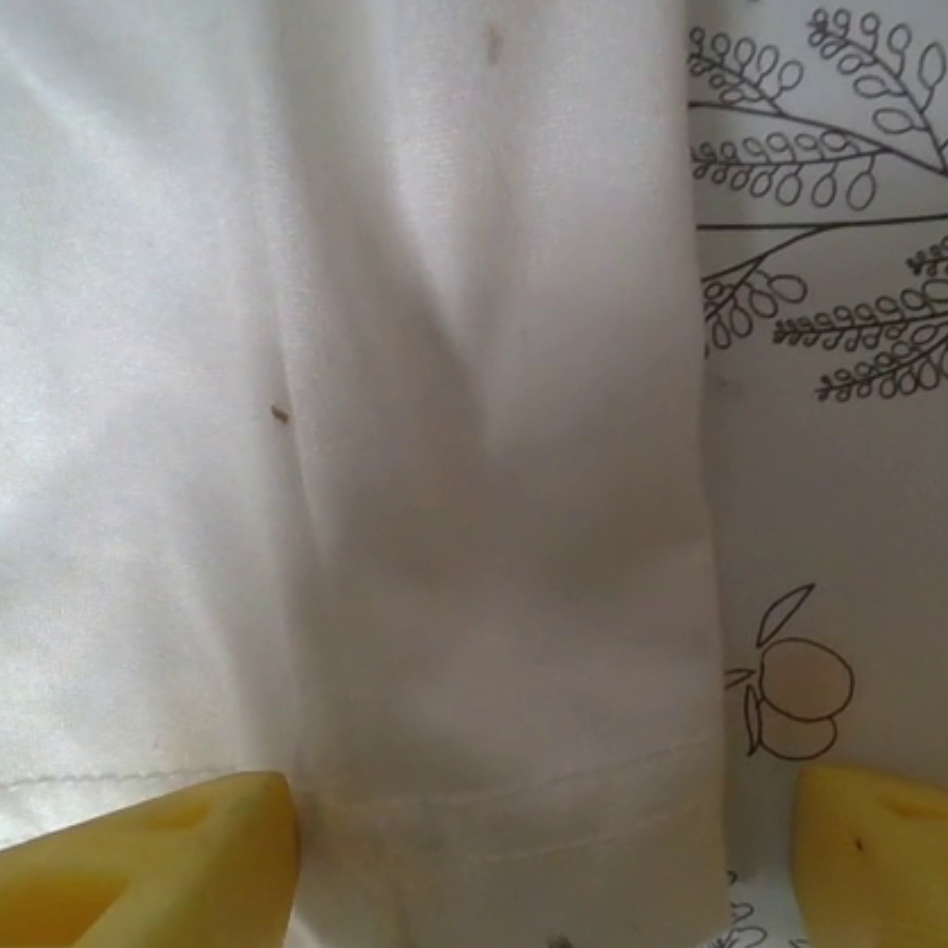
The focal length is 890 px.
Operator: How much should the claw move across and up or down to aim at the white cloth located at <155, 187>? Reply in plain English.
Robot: 42 mm to the left and 59 mm up, then it's aligned.
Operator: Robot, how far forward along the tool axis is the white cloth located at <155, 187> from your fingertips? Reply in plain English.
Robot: The white cloth located at <155, 187>: 31 mm.
